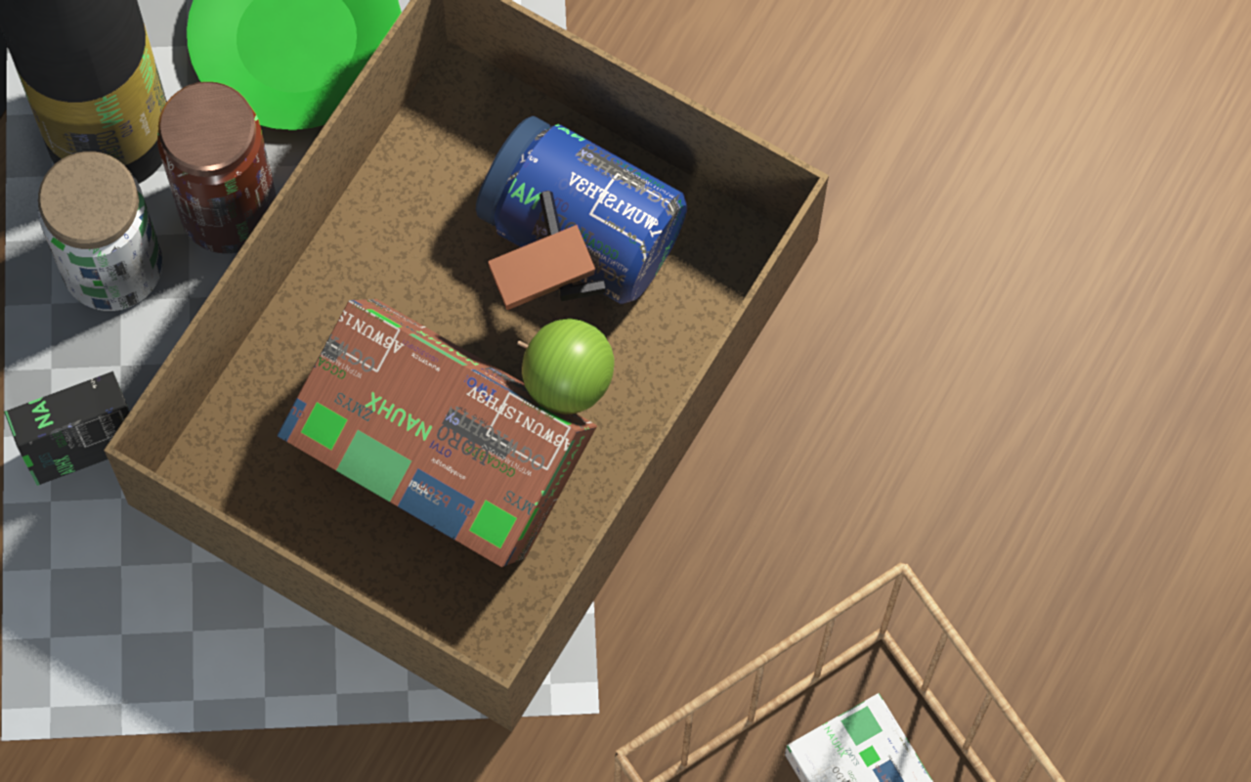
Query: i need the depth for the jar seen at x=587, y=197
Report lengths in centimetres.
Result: Roughly 228 cm from the viewpoint.
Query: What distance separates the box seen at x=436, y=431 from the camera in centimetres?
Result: 223 cm.
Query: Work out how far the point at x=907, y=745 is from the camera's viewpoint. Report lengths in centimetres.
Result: 223 cm, roughly.
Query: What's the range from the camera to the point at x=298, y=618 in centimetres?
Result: 228 cm or so.
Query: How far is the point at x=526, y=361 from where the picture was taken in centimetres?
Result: About 222 cm from the camera.
